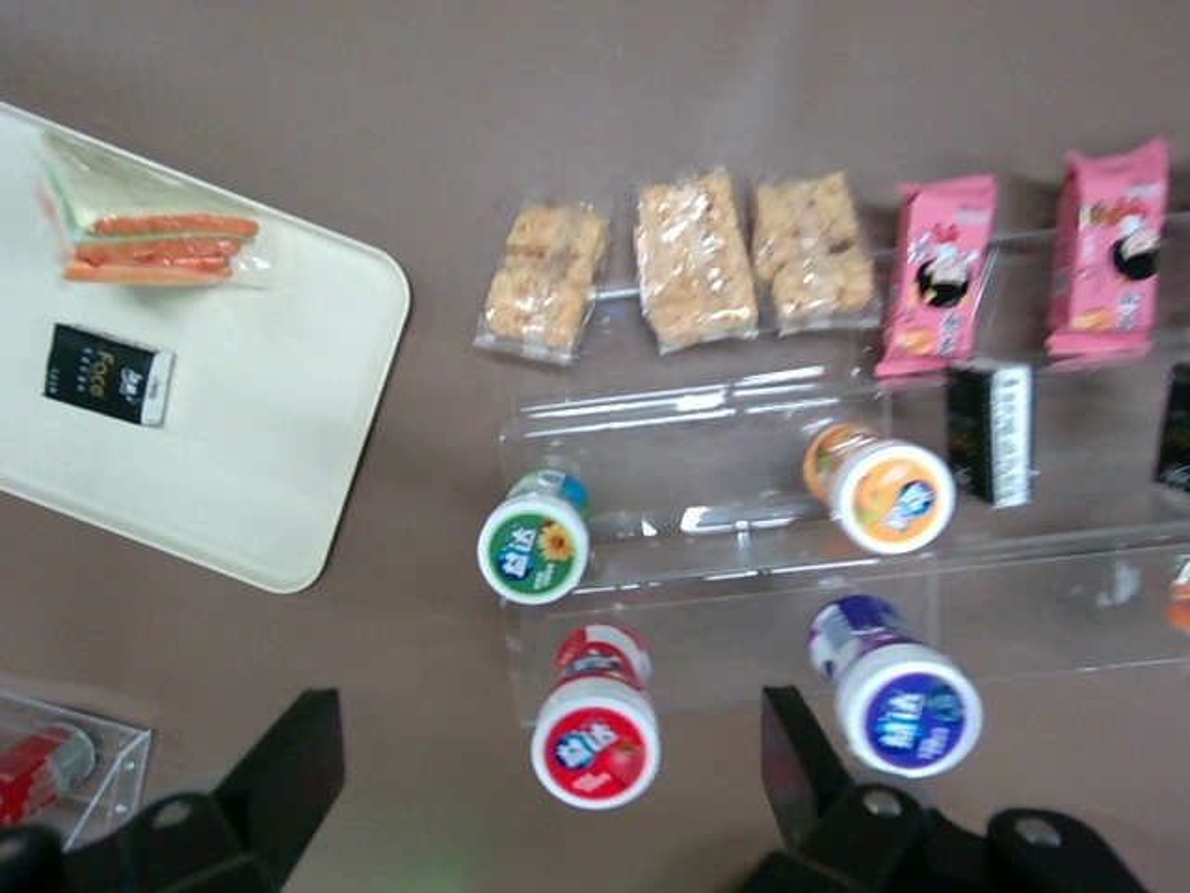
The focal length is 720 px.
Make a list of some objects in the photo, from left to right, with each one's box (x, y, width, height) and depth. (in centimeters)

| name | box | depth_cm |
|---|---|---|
| white tray | [0, 104, 409, 489] | 52.3 |
| clear plastic container | [0, 692, 152, 156] | 57.8 |
| red and white bottle | [0, 722, 97, 106] | 52.0 |
| wrapped sandwich | [41, 134, 219, 151] | 41.7 |
| black small box | [45, 324, 130, 102] | 49.5 |
| clear plastic container | [500, 214, 690, 508] | 53.0 |
| red and white bottle | [532, 625, 128, 184] | 30.9 |
| orange and white bottle | [803, 424, 153, 130] | 35.1 |
| pink snack packet | [876, 175, 121, 203] | 42.9 |
| black small box | [946, 359, 88, 149] | 37.4 |
| pink snack packet | [1047, 140, 123, 215] | 42.4 |

